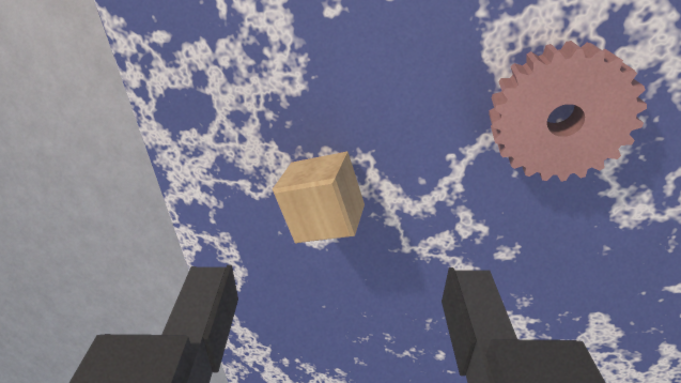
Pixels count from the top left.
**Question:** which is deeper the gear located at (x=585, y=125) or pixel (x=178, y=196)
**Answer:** pixel (x=178, y=196)

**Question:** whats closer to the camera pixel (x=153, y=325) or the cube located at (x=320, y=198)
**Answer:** cube located at (x=320, y=198)

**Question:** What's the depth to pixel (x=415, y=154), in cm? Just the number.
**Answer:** 15.2

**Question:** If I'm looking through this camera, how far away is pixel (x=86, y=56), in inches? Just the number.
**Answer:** 40.4

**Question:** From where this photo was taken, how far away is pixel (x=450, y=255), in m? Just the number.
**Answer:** 0.171

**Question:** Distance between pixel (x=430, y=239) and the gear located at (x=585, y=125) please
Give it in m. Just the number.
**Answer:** 0.071

